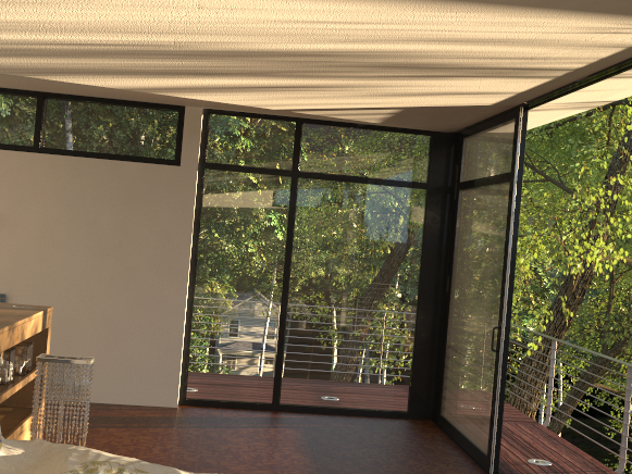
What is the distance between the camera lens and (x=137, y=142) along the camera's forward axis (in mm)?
8002

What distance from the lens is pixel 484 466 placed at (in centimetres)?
650

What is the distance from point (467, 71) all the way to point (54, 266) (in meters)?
4.42

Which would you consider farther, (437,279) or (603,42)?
(437,279)

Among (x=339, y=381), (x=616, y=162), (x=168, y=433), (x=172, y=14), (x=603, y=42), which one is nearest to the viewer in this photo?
(x=172, y=14)

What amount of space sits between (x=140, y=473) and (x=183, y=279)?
474 centimetres

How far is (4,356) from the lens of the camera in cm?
481

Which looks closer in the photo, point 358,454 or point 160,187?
point 358,454

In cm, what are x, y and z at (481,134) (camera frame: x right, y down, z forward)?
(128, -79, 737)

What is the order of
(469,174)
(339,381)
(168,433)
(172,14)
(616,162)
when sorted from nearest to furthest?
(172,14)
(168,433)
(469,174)
(339,381)
(616,162)

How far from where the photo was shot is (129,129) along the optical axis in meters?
8.00

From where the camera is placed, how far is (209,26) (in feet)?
10.7

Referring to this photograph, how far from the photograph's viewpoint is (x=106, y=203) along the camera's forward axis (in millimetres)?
7901

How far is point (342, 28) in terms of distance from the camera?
3.42 m

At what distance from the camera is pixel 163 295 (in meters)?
7.95

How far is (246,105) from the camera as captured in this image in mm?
5525

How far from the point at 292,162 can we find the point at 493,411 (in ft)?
9.39

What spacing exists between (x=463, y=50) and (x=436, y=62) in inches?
11.5

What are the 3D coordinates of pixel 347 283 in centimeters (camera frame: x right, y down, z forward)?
(27, 39, 818)

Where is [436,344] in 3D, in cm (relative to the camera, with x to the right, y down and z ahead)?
(104, 92, 825)

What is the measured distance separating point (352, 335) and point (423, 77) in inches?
149

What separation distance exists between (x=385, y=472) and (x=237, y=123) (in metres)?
3.28

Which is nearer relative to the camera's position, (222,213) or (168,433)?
(168,433)
